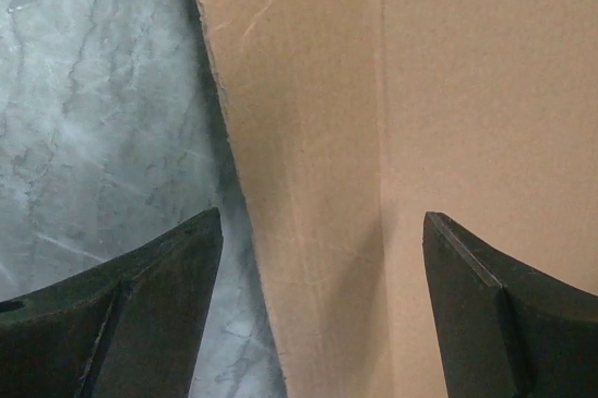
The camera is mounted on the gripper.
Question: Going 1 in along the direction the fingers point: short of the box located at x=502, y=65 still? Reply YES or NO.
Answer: YES.

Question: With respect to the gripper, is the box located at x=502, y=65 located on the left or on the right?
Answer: Right.

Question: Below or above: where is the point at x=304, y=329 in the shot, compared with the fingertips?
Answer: Below.

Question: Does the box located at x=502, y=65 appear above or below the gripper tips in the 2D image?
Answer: Above.

